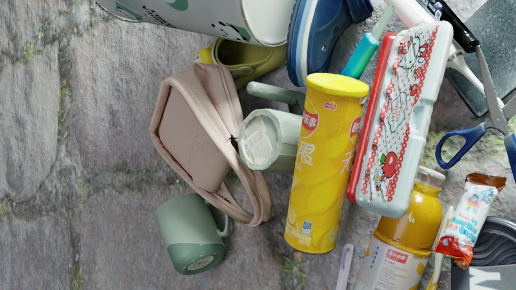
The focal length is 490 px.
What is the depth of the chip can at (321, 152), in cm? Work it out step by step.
Edges: (338, 74), (313, 254)
Actual span parallel to the image plane: about 22.0 cm
Span in pixels = sqrt((338 - 313)^2 + (254 - 74)^2) = 182 px
Depth = focal length * actual span / span in pixels = 490 * 22.0 / 182 = 59.2 cm
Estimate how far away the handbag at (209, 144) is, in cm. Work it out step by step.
Edges: (194, 63), (248, 226)
Actual span parallel to the image plane: about 25.0 cm
Span in pixels = sqrt((248 - 194)^2 + (226 - 63)^2) = 172 px
Depth = focal length * actual span / span in pixels = 490 * 25.0 / 172 = 71.2 cm
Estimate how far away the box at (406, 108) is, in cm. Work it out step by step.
Edges: (422, 23), (375, 213)
Actual span parallel to the image plane: about 21.4 cm
Span in pixels = sqrt((422 - 375)^2 + (213 - 23)^2) = 196 px
Depth = focal length * actual span / span in pixels = 490 * 21.4 / 196 = 53.5 cm
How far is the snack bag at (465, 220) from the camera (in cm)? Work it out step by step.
Edges: (502, 176), (461, 268)
Actual span parallel to the image plane: about 10.2 cm
Span in pixels = sqrt((502 - 461)^2 + (268 - 176)^2) = 101 px
Depth = focal length * actual span / span in pixels = 490 * 10.2 / 101 = 49.5 cm
